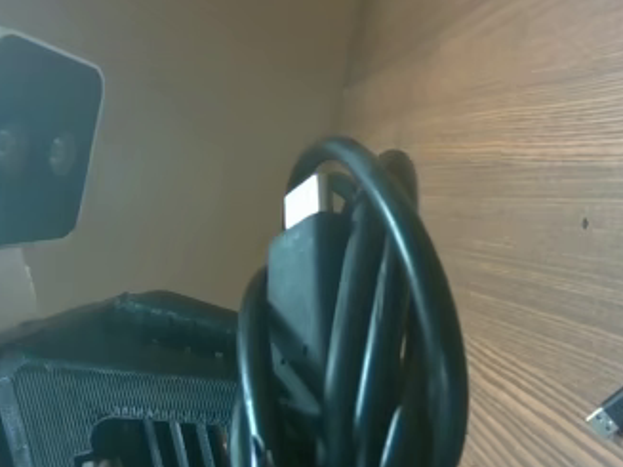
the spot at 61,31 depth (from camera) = 77.8 cm
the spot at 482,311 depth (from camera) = 40.8 cm
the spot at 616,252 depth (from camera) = 29.7 cm
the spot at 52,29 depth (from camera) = 77.6 cm
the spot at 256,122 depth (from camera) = 83.2 cm
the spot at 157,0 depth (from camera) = 79.3 cm
